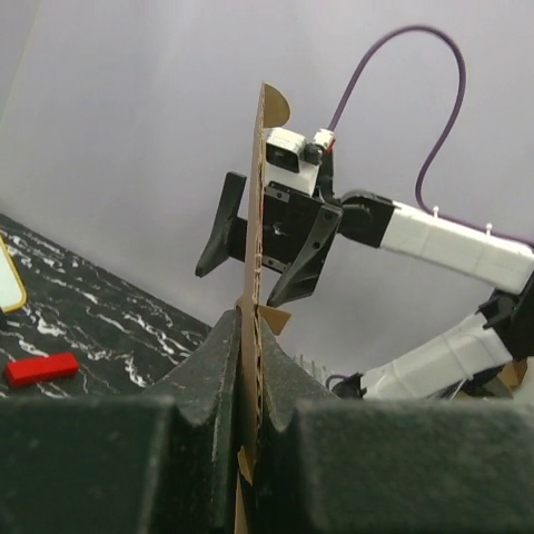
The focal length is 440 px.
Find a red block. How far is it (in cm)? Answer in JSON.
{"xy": [59, 366], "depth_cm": 56.4}
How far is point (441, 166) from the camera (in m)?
0.77
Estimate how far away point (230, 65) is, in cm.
75.5
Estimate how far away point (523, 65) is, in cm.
70.2
